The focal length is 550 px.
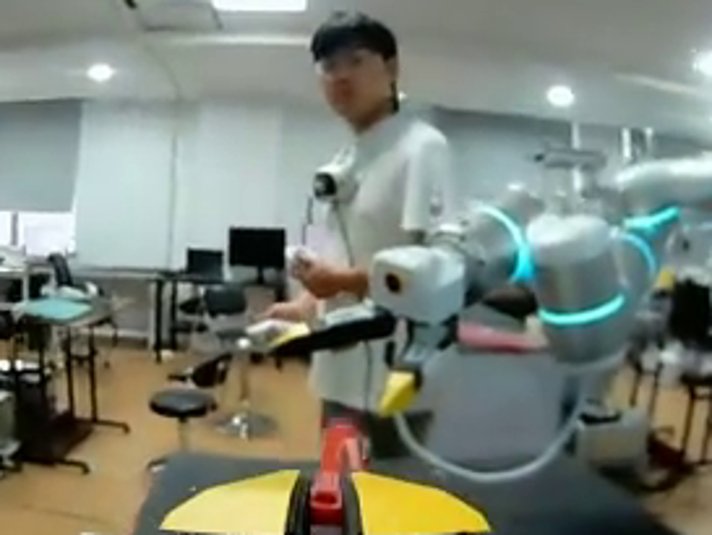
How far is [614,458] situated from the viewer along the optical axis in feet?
7.822

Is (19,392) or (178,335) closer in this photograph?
(19,392)

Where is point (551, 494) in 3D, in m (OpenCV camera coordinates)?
(0.294, 0.342, 0.744)

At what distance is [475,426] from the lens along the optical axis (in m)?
1.890

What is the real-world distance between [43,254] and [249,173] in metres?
2.299

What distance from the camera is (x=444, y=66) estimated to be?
4.237m

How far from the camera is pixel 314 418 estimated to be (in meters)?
3.453

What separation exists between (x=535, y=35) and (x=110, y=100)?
3986 millimetres

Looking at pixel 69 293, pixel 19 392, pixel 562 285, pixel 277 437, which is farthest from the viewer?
pixel 277 437

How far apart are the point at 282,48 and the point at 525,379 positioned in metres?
3.089

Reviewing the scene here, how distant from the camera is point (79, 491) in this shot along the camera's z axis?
6.687 feet

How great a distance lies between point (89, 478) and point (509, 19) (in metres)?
3.718

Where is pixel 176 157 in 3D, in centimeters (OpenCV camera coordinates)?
(-172.9, -104.6, 505.1)

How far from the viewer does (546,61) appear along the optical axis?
4.075 metres

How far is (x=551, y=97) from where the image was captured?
4.695m

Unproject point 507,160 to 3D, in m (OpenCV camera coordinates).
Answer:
(1.491, -1.036, 5.219)

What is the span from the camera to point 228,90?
4932 millimetres

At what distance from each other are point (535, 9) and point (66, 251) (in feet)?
15.417

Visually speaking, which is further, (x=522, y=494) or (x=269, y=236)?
(x=269, y=236)

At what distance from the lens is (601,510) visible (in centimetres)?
67.9

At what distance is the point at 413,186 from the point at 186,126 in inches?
180.63

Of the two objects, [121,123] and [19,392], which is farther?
[121,123]

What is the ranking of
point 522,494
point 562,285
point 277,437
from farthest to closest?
point 277,437 → point 522,494 → point 562,285
